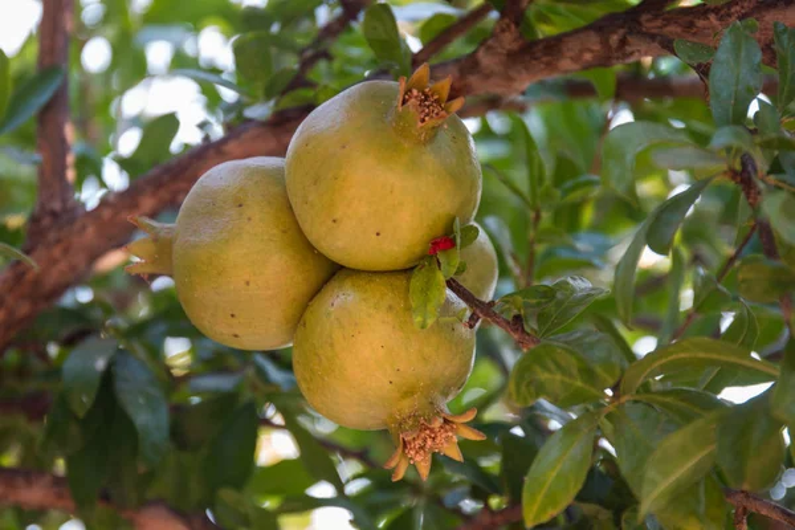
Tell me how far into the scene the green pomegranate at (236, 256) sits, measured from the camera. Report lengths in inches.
Depth: 20.3in.
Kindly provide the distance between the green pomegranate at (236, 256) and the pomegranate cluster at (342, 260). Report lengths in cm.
Looks like 4.5cm.
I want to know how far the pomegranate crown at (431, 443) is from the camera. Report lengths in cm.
Maybe 50.6cm.
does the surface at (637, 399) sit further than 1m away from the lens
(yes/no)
no
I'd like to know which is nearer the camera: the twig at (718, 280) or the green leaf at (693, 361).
Should be the green leaf.
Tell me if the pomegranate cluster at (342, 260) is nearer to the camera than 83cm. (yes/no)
yes
